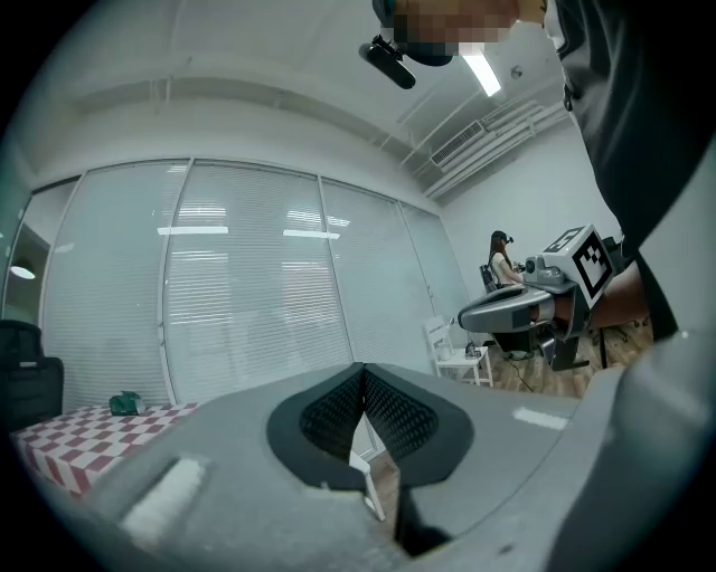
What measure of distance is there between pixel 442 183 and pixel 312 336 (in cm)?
286.5

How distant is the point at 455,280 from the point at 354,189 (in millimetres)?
1874

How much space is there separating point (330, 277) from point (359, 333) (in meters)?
0.46

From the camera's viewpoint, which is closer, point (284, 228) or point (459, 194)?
point (284, 228)

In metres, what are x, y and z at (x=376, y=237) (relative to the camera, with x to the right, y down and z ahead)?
(0.168, -0.437, 1.618)

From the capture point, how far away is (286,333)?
0.95 m

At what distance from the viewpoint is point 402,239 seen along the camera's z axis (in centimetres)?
183.7

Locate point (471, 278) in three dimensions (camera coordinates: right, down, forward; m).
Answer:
(1.741, -0.047, 2.337)

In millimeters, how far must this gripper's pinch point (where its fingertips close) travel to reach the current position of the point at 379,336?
1239

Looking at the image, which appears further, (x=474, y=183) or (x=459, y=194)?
(x=459, y=194)

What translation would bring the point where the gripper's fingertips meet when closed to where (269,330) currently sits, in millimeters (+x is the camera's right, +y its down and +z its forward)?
(-535, 230, 785)

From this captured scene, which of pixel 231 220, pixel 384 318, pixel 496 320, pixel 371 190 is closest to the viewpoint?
pixel 496 320

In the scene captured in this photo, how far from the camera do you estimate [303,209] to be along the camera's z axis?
1.27m

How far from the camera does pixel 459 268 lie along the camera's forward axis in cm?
247.9

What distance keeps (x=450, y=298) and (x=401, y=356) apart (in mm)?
1162

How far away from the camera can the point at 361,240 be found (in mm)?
1496

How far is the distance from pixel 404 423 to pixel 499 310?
6.01 inches

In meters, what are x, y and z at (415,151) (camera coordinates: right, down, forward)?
(0.875, -2.038, 2.167)

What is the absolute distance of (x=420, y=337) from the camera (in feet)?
4.97

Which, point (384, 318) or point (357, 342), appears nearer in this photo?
point (357, 342)

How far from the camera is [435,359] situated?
1.47 meters

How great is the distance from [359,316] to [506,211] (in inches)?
101.98

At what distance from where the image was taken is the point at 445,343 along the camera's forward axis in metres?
1.47

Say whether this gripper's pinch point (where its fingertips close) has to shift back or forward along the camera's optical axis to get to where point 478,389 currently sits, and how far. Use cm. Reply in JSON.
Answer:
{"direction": "back", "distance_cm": 5.2}

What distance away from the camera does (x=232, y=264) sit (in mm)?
876

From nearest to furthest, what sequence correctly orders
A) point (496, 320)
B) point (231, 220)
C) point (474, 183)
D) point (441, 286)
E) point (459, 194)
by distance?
point (496, 320), point (231, 220), point (441, 286), point (474, 183), point (459, 194)

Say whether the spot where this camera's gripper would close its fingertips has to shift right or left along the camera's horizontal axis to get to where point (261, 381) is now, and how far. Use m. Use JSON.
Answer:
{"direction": "left", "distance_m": 0.553}
